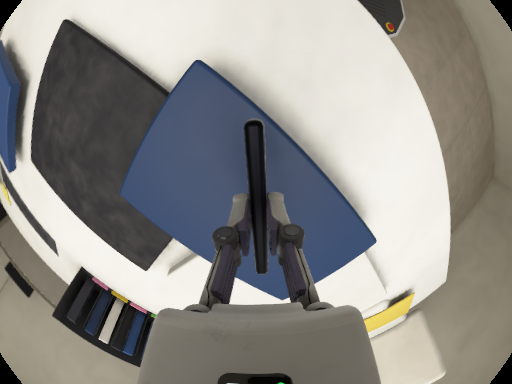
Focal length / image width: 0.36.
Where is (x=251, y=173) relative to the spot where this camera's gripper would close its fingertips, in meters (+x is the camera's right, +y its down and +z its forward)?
(-0.005, -0.031, -0.014)

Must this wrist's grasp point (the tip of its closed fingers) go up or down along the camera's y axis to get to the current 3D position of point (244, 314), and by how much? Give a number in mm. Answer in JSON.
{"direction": "down", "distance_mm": 22}

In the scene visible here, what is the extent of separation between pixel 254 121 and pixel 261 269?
137mm

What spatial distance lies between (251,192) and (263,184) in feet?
0.034

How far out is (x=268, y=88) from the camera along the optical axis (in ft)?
0.667

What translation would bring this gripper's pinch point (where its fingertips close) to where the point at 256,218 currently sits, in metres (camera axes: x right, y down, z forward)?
(-0.002, 0.002, 0.004)

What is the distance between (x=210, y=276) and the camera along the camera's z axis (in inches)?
3.00

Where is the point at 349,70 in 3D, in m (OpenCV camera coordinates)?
(0.125, -0.163, 0.184)

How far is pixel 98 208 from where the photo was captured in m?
0.273

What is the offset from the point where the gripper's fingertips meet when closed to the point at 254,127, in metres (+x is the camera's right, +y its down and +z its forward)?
(-0.003, -0.057, -0.029)

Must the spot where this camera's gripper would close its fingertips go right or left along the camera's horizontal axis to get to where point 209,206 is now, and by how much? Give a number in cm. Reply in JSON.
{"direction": "left", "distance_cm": 6.0}

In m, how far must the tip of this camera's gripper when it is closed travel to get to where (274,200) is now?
0.017

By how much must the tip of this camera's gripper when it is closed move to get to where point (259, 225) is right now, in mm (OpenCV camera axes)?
(1, 8, 7)

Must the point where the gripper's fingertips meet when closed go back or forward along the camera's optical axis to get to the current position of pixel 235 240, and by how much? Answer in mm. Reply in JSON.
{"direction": "back", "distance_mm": 37}

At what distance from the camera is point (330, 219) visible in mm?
226

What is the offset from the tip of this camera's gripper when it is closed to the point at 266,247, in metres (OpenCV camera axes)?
(0.007, 0.031, 0.022)

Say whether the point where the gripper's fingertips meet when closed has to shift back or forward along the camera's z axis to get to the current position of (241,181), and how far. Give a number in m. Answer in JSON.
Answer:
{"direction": "forward", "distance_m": 0.070}

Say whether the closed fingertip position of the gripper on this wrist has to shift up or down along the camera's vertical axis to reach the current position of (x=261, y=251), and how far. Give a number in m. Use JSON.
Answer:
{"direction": "down", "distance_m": 0.035}

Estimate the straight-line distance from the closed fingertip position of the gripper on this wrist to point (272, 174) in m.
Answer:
0.077
